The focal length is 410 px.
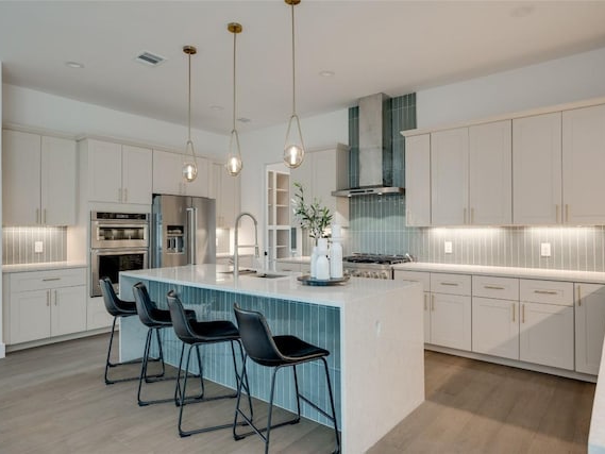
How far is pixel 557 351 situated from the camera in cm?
341

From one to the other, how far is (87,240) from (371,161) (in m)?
3.53

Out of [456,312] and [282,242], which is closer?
[456,312]

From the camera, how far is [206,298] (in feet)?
11.2

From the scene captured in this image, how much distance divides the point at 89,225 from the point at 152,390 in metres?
2.47

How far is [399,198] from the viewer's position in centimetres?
491

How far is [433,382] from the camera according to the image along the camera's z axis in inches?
132

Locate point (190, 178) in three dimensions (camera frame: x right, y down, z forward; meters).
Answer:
(-1.07, -0.47, 3.87)

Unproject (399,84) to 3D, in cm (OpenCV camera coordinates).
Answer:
(109, -160, 457)

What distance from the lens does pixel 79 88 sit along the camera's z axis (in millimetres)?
4700

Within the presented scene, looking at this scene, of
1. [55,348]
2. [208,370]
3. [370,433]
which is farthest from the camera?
[55,348]

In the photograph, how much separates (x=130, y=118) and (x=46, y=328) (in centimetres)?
297

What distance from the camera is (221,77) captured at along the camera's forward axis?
4391 millimetres

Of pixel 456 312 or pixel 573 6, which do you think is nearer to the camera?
pixel 573 6

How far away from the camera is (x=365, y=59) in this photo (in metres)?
3.92

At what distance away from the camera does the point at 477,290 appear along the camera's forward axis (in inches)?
150

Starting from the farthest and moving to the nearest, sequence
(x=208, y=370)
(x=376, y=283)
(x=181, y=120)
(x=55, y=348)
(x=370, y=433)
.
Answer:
1. (x=181, y=120)
2. (x=55, y=348)
3. (x=208, y=370)
4. (x=376, y=283)
5. (x=370, y=433)

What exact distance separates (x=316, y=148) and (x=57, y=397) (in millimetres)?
3832

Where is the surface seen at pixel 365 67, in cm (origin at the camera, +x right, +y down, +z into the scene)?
(64, -162, 412)

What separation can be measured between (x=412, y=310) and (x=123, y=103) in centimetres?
451

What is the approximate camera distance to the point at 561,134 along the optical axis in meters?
3.61

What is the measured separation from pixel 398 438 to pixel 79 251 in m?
4.21
